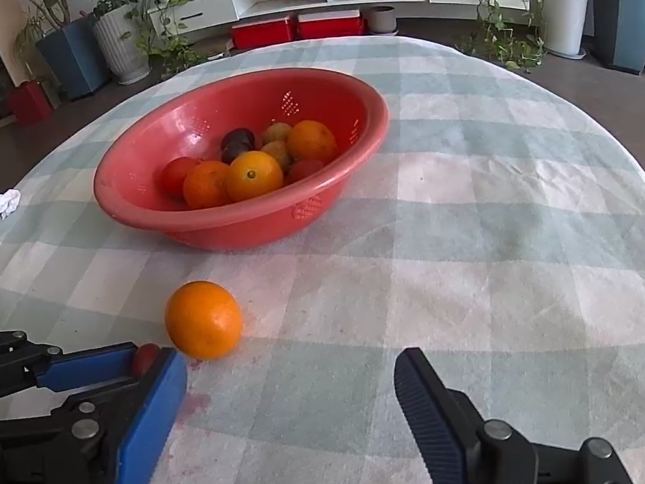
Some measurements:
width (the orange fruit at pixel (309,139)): 0.034 metres.
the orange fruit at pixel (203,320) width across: 0.036 metres.
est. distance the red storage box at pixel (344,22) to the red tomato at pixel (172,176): 1.941 metres.
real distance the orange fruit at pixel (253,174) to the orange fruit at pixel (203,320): 0.093 metres.
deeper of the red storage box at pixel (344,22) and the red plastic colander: The red storage box.
